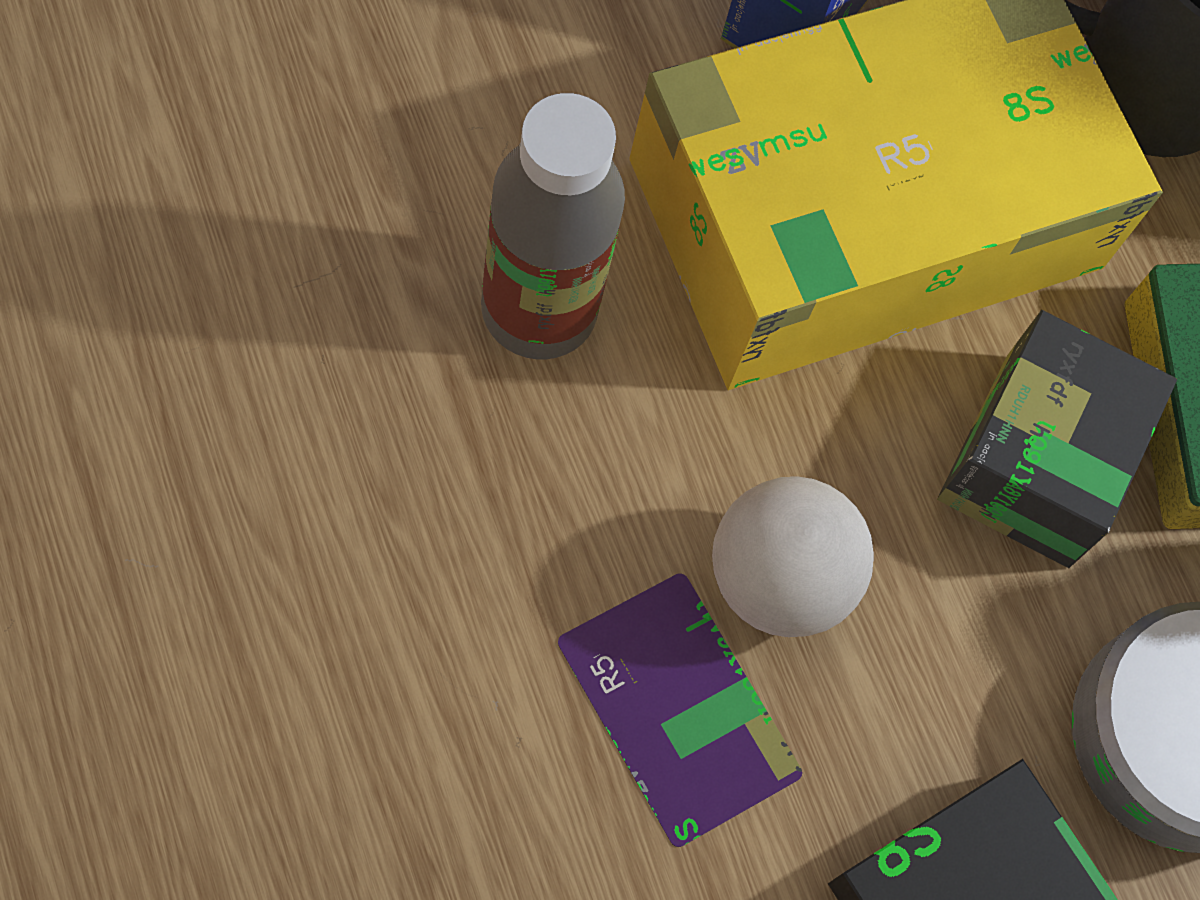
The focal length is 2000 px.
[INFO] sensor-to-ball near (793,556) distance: 26.7 inches.
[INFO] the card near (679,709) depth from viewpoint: 28.0 inches.
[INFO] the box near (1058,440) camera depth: 28.1 inches.
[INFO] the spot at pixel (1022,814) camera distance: 26.9 inches.
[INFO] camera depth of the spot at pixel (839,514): 27.0 inches.
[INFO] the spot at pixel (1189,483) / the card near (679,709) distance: 8.0 inches.
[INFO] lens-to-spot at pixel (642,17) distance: 31.9 inches.
